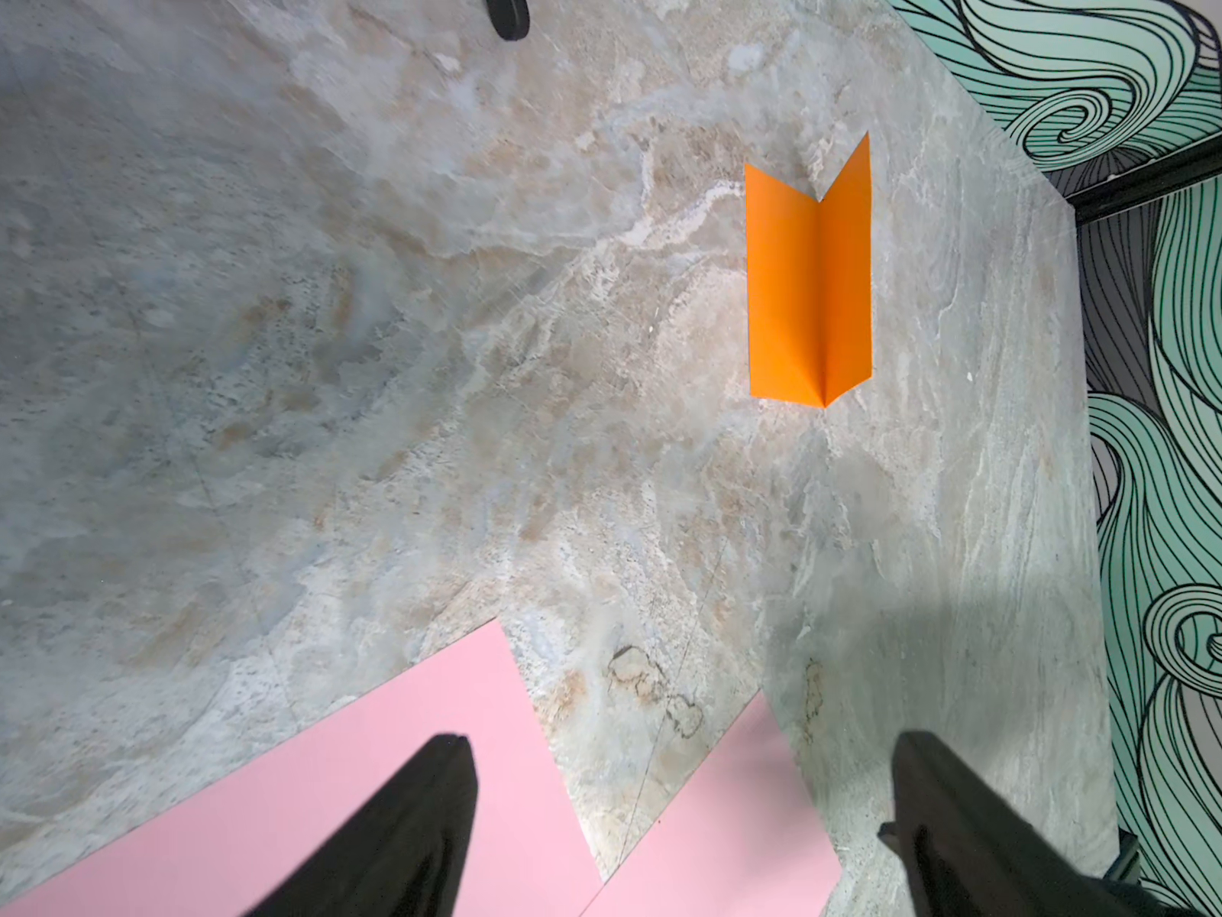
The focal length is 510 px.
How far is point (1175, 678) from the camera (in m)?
0.597
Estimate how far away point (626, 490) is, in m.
0.219
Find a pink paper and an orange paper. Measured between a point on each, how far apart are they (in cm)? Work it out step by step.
Pink paper: pixel (220, 848), depth ≈ 14.1 cm
Orange paper: pixel (810, 341), depth ≈ 29.9 cm
Difference across the image ≈ 26.2 cm
Depth difference = 29.9 - 14.1 = 15.8 cm
Straight-line distance = sqrt(difference across the image^2 + depth difference^2) = sqrt(26.2^2 + 15.8^2) = 30.6 cm
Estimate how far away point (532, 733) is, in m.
0.190
